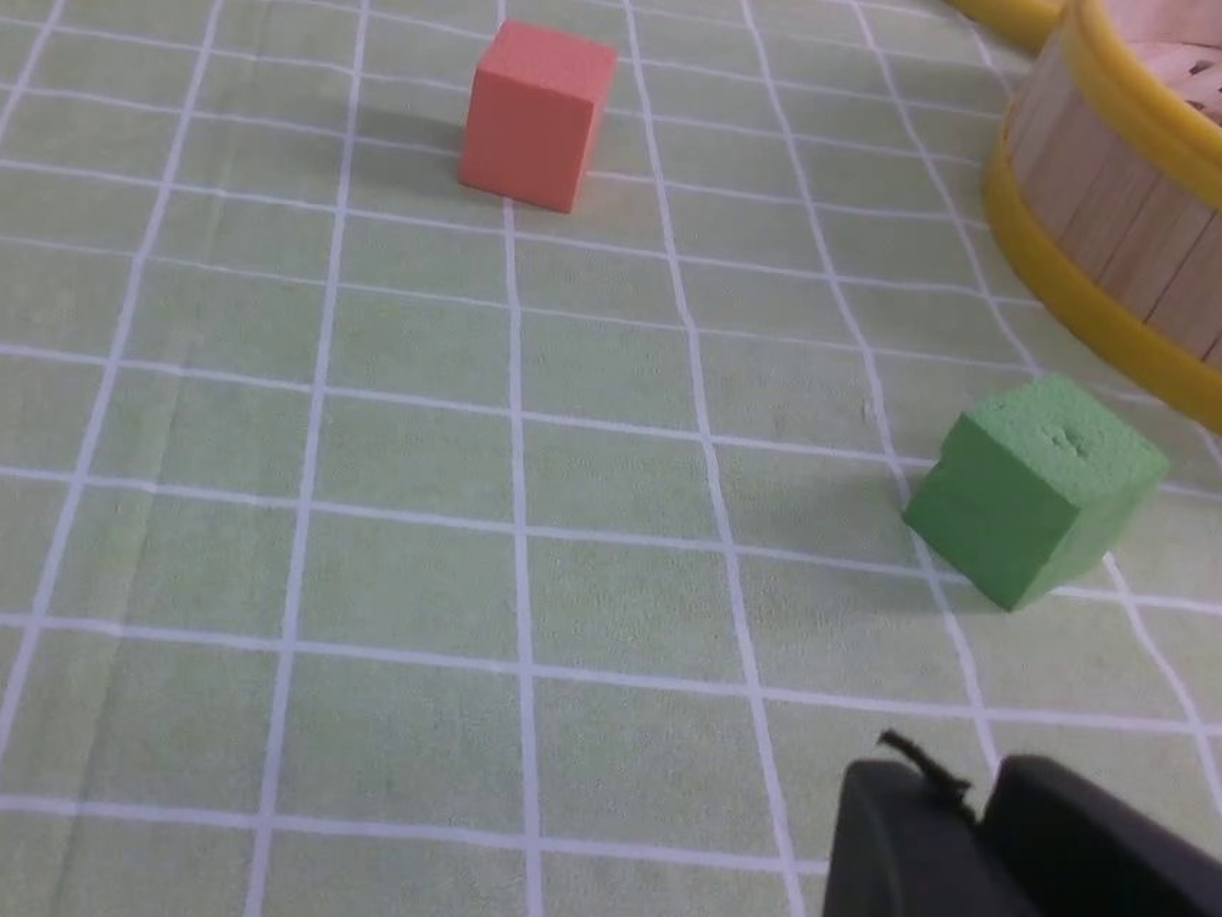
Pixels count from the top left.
To bring the steamer basket at [1183, 250] to the horizontal middle of the image, push it to the left.
Looking at the image, the green cube at [1037, 487] is positioned relative to the steamer basket at [1183, 250] in this vertical direction: down.
Centring the green cube at [1037, 487] horizontally in the photo means moving it to the left.
